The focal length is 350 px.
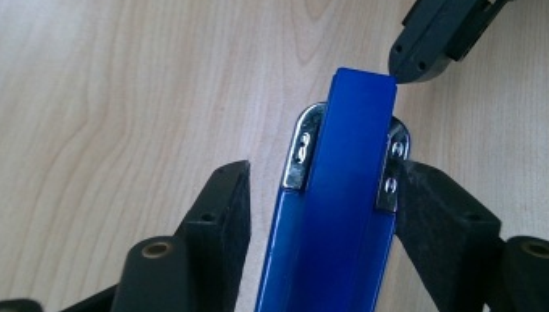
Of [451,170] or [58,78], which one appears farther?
[58,78]

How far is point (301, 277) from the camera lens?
0.121 metres

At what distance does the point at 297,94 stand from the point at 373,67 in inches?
1.72

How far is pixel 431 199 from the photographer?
8.0cm

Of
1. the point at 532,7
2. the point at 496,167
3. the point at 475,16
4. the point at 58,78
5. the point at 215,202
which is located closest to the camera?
the point at 215,202

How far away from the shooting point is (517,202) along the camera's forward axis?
0.527ft

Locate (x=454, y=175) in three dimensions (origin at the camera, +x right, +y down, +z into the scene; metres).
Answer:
(0.089, 0.010, 0.168)

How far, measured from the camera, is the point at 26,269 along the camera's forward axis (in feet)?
0.601

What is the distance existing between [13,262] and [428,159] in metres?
0.220

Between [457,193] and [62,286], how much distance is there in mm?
189

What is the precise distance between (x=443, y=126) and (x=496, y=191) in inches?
1.58

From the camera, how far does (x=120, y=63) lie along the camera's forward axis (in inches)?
8.30

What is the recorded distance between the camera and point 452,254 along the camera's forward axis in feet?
0.230

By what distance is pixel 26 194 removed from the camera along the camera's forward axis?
195 millimetres

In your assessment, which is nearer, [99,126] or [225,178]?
[225,178]

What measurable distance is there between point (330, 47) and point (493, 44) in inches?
3.42

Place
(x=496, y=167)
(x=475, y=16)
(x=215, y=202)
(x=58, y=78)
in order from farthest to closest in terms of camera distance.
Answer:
(x=58, y=78) → (x=496, y=167) → (x=475, y=16) → (x=215, y=202)

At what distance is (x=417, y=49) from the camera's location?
128 millimetres

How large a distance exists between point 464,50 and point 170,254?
121mm

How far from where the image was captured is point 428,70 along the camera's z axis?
0.128 meters

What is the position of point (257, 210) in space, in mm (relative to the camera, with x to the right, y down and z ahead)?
(-8, 28, 176)

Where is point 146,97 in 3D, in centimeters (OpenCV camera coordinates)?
(-7.2, -3.3, 20.2)

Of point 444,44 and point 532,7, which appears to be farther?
point 532,7
